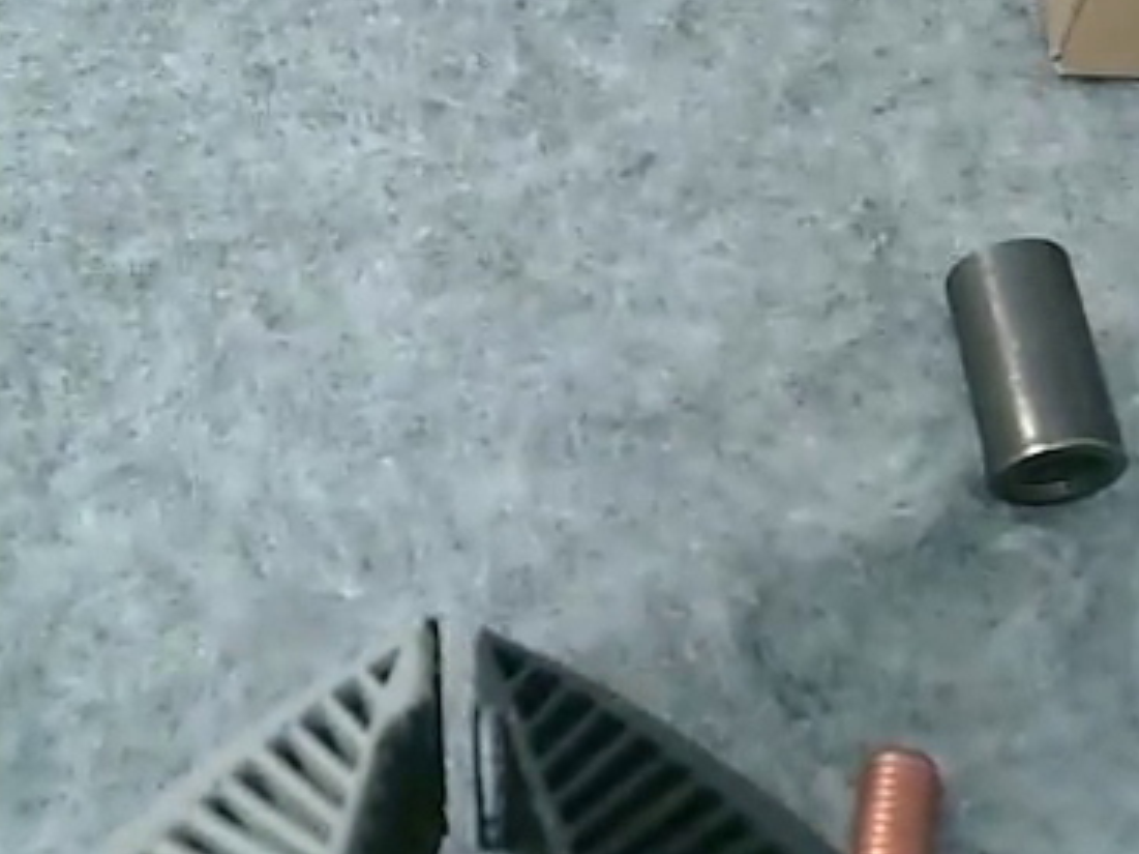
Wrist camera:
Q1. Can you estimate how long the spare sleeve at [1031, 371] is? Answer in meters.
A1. ~0.035 meters

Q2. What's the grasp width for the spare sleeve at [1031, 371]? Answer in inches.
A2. ~0.6 inches

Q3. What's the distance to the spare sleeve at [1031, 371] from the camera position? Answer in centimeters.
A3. ~17.4 centimeters

